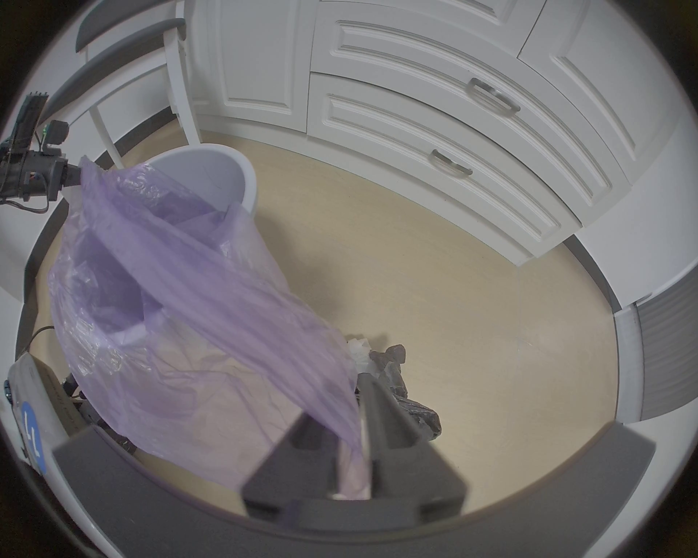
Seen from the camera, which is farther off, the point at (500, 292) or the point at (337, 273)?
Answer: the point at (500, 292)
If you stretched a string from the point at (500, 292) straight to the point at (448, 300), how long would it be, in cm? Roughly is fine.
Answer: 20 centimeters
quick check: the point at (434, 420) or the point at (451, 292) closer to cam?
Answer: the point at (434, 420)
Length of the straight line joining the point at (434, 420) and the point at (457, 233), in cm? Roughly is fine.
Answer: 51 centimeters
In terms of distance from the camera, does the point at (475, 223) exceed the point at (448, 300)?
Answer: yes
